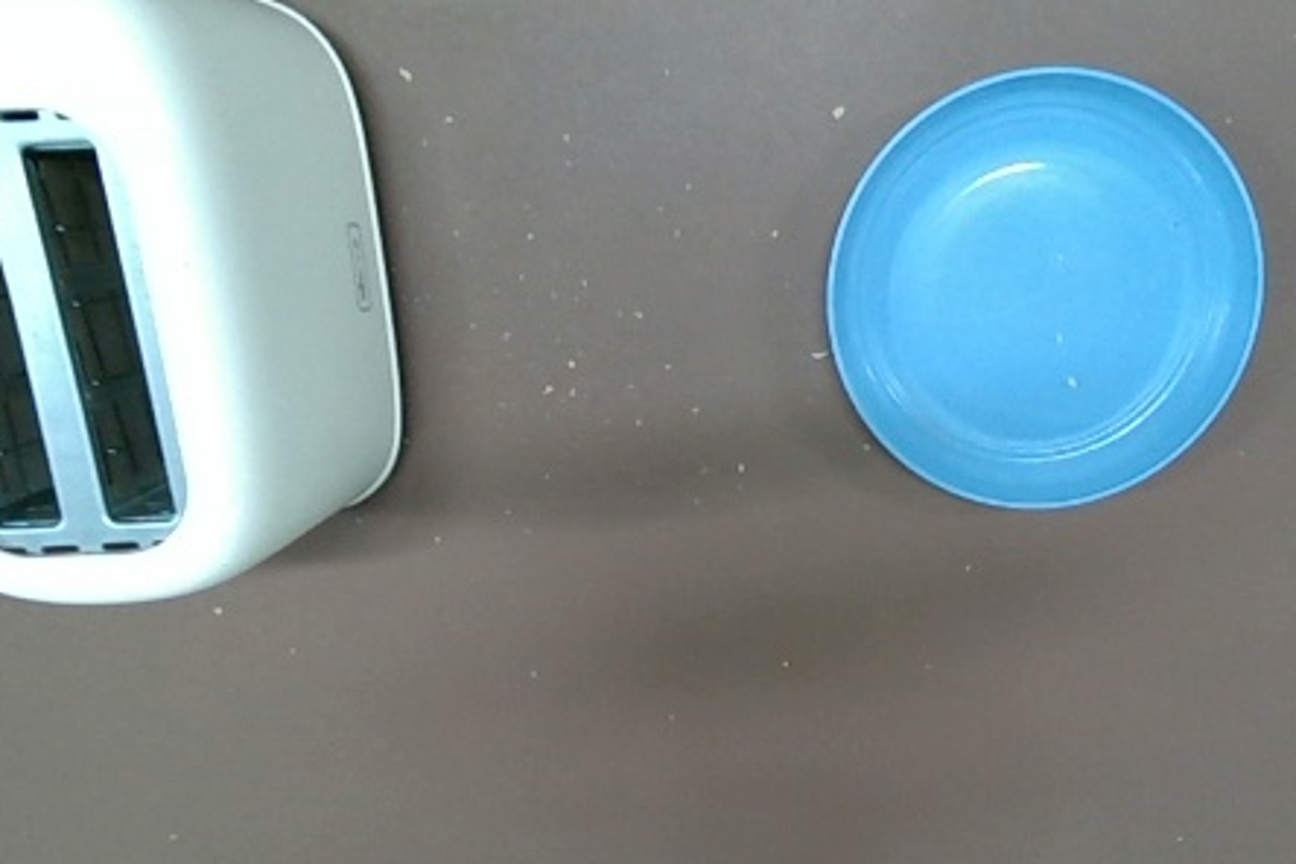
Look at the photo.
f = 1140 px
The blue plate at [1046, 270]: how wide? 19.7 centimeters.
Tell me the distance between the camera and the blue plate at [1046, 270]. 52.7 centimeters.
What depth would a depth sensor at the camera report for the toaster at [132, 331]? 41.4 centimeters.
